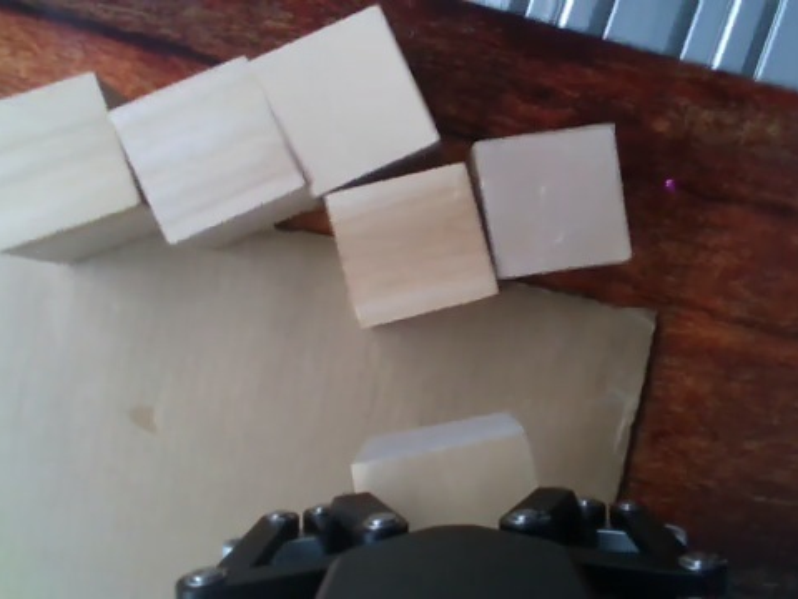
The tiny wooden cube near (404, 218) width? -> 60 millimetres
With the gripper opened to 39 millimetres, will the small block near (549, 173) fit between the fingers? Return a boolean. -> false
